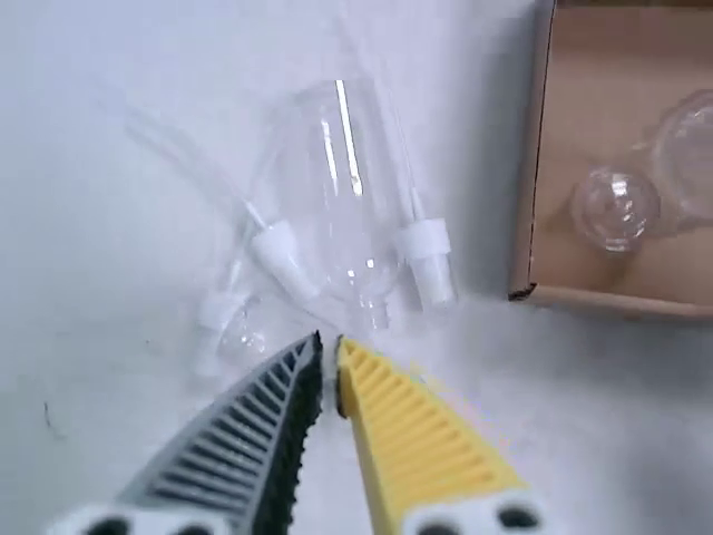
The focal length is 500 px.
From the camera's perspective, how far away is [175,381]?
257 mm

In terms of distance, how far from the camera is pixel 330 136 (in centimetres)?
26.3

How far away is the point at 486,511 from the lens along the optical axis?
0.074 meters

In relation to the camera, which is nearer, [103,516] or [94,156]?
[103,516]

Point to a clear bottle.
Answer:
(333,191)

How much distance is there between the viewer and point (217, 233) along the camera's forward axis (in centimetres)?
26.5

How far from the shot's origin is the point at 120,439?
256 mm

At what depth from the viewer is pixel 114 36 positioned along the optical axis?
0.283m

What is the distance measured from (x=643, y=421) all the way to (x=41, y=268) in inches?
12.26

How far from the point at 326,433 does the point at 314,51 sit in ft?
0.645

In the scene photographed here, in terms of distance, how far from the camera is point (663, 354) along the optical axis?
23.1 cm

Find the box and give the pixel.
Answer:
(533, 167)

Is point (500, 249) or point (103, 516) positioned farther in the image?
point (500, 249)

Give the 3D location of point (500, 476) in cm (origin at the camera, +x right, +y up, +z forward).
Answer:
(2.4, -3.4, 8.3)

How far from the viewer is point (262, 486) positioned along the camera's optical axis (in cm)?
8.1

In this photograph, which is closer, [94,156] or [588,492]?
[588,492]

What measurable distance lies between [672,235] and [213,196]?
0.227 metres

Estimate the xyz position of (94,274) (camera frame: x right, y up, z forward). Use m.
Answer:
(-0.140, -0.004, 0.270)
